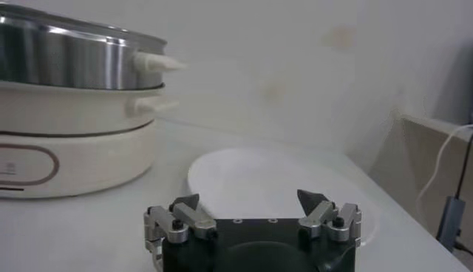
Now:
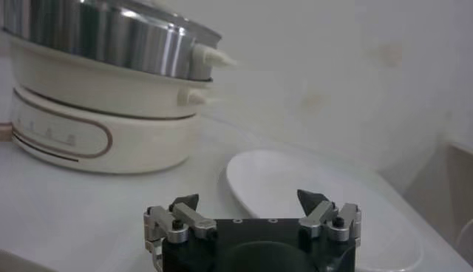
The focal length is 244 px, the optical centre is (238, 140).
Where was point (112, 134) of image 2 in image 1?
[58, 156]
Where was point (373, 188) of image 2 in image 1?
[338, 172]
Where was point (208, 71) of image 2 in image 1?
[158, 77]
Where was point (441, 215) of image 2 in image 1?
[402, 187]
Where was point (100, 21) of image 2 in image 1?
[25, 40]
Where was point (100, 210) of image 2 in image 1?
[55, 237]
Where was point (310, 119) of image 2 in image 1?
[273, 111]
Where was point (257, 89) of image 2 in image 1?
[218, 87]
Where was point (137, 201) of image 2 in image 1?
[96, 221]
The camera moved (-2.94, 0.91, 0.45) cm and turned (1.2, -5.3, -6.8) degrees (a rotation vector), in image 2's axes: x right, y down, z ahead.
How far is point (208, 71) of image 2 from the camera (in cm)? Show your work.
Same point in image 1: (158, 77)
Lens distortion: small
Corrected for the turn = (158, 77) rotated by (-1.2, 5.3, 6.8) degrees = (190, 76)
Parallax in x = 190 - 208 = -18 px
Pixels from centre = 190 - 238 = -48 px
Depth = (focal length · move right - pixels from centre · move ahead) / parallax = (244 · (-2.94) - (-48) · 0.45) / (-18) = (-717.36 - (-21.6)) / (-18) = -695.76 / (-18) = 38.7 cm
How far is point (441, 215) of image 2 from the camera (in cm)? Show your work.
Same point in image 1: (402, 187)
Lens distortion: small
Corrected for the turn = (402, 187) rotated by (-1.2, 5.3, 6.8) degrees = (430, 218)
Parallax in x = 430 - 441 = -11 px
Pixels from centre = 430 - 238 = 192 px
Depth = (focal length · move right - pixels from centre · move ahead) / parallax = (244 · (-2.94) - 192 · 0.45) / (-11) = (-717.36 - 86.4) / (-11) = -803.76 / (-11) = 73.1 cm
